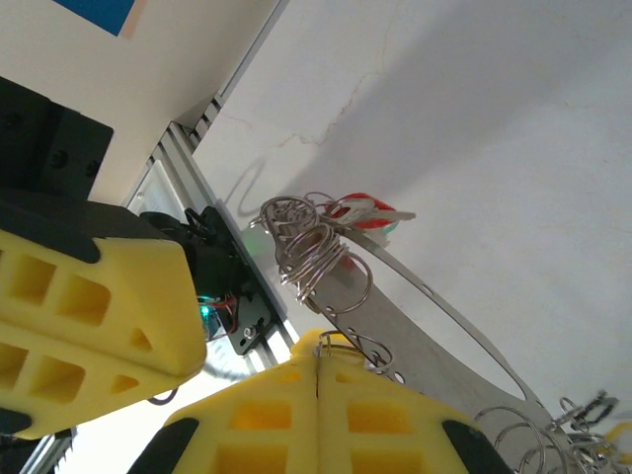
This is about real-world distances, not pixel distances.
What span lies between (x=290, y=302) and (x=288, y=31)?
0.34 m

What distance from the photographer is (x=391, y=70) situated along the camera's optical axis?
0.38 m

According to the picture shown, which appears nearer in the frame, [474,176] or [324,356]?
[324,356]

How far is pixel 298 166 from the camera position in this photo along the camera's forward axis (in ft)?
1.44

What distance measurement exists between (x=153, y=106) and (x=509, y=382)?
1.991ft

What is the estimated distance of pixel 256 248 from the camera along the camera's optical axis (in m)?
0.46

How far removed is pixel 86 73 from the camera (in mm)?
531

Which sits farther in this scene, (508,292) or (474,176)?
(474,176)

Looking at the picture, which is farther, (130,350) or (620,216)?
(620,216)

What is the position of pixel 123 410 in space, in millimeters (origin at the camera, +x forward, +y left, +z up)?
(574, 284, -259)

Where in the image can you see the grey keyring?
(314, 254)

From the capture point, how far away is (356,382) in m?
0.08

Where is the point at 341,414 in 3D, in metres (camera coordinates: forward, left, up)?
(0.066, -0.005, -0.030)

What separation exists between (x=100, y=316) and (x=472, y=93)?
0.33 metres

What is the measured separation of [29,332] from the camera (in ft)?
0.28

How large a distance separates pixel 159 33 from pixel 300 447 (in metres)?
0.62

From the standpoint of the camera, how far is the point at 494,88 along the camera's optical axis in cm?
31.2

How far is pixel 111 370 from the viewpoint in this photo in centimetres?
8.9
